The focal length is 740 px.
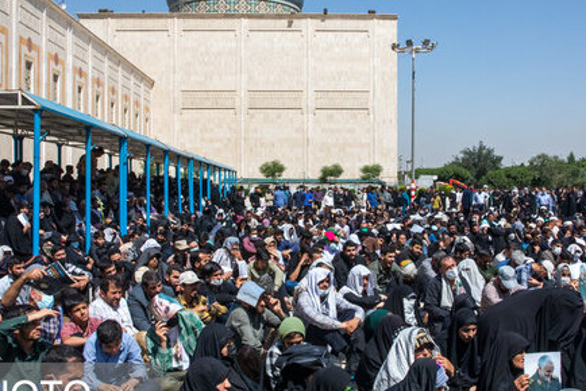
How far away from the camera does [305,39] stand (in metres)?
36.7

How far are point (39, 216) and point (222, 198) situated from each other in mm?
15934

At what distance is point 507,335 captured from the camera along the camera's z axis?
4711 mm

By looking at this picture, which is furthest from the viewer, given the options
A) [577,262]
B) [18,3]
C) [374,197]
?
[374,197]

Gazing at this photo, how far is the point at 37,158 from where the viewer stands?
32.0 ft

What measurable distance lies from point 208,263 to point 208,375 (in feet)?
9.70

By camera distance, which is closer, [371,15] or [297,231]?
[297,231]

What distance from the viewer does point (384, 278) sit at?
30.4 ft

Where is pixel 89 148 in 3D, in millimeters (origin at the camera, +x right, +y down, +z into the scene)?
(-3024, -695, 11220)

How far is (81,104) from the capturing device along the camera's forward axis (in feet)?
89.3

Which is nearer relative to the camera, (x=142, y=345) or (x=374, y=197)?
(x=142, y=345)

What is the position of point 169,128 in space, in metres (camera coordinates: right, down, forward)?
(-6.19, -3.37, 37.67)

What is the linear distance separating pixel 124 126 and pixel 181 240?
23.6 meters

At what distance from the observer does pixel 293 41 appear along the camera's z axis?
3683cm

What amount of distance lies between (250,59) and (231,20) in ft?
6.99

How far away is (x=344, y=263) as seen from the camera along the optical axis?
9.00 metres

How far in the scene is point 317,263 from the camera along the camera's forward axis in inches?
263

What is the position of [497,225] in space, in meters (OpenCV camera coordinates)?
(3.54, 0.52, 12.65)

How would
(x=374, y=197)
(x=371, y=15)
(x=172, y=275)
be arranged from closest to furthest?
(x=172, y=275) < (x=374, y=197) < (x=371, y=15)

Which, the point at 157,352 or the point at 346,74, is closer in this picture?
the point at 157,352

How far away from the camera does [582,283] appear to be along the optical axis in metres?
7.98

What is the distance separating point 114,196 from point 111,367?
34.6 feet

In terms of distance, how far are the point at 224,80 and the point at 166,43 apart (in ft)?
11.4
